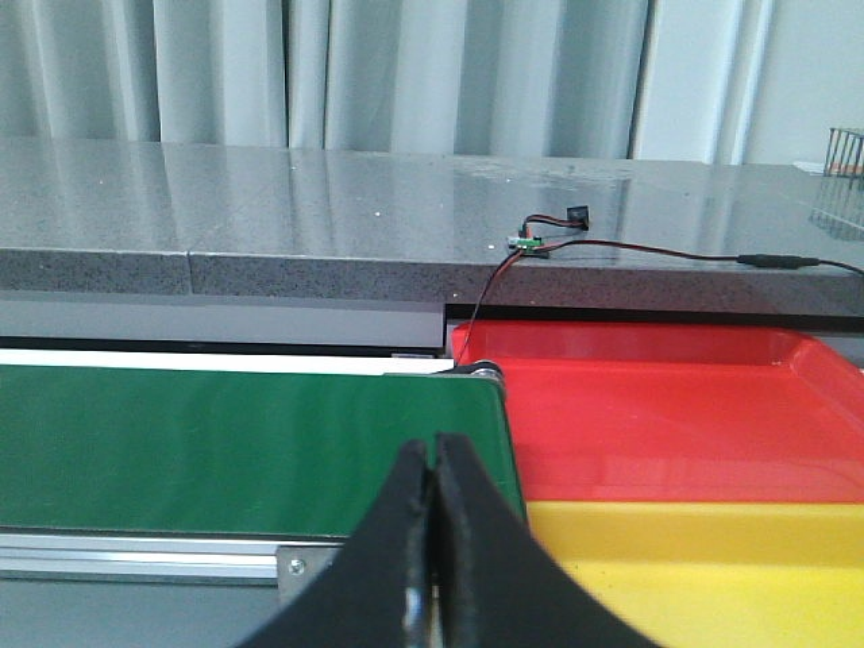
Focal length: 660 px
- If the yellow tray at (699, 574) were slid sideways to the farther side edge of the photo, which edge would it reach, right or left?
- Left
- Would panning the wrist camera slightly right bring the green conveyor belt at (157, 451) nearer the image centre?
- No
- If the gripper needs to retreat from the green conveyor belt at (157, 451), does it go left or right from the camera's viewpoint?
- Right
